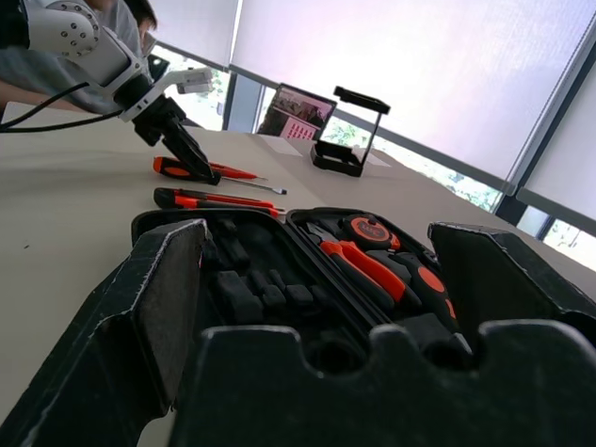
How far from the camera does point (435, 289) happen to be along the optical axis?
331 millimetres

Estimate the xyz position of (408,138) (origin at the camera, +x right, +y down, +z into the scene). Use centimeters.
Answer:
(30.9, -23.9, 105.2)

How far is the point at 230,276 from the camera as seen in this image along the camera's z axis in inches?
11.02

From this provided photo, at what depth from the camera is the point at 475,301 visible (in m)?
0.081

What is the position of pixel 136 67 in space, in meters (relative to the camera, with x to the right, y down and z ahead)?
(-0.180, -0.174, 0.411)

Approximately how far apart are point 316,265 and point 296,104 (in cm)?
89.7

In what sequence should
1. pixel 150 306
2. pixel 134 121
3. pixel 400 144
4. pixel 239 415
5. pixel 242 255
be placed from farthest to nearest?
pixel 400 144 → pixel 134 121 → pixel 242 255 → pixel 150 306 → pixel 239 415

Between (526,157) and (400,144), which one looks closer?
(526,157)

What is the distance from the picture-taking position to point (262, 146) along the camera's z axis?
0.734 m

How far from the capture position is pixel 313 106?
1.069 metres

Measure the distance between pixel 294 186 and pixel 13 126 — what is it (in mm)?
375

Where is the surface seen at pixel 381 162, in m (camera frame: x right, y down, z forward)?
(0.194, -0.142, 0.866)

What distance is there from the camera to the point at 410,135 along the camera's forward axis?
1.051 m

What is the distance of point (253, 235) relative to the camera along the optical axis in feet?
1.203

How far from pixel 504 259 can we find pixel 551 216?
100.6cm

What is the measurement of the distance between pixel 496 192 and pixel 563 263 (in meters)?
0.382

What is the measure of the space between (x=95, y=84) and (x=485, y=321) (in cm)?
44.9

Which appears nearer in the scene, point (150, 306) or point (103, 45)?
point (150, 306)

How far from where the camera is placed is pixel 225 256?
1.060 feet

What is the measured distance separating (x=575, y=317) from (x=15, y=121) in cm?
58.6

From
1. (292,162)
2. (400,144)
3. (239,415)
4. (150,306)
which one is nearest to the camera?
(239,415)

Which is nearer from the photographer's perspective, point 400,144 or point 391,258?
point 391,258

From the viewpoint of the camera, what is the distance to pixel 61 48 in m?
0.355
